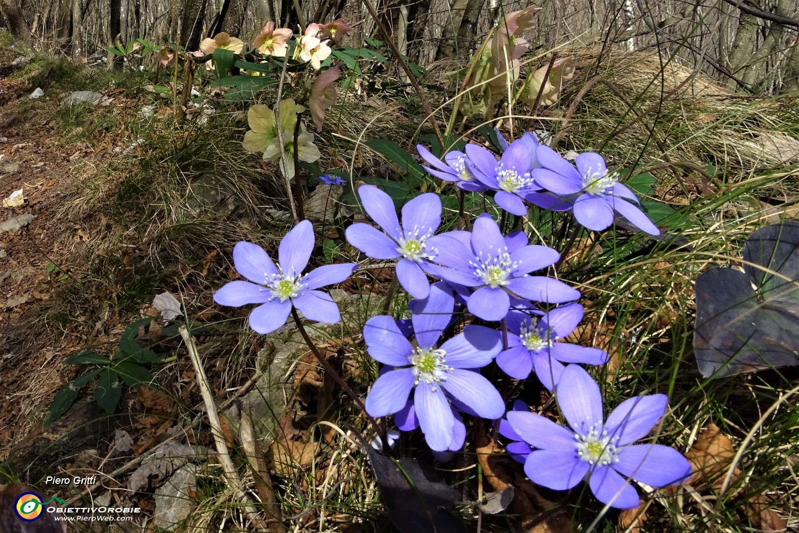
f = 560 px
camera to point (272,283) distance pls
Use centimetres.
Estimated at 10.6 centimetres.
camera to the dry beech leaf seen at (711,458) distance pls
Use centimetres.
Estimated at 11.3 centimetres.
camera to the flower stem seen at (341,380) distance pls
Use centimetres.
Estimated at 10.5 centimetres.
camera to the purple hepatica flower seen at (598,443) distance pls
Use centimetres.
Estimated at 9.2 centimetres.
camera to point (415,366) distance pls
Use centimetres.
Estimated at 9.9 centimetres.
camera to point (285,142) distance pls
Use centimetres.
Estimated at 16.5 centimetres.
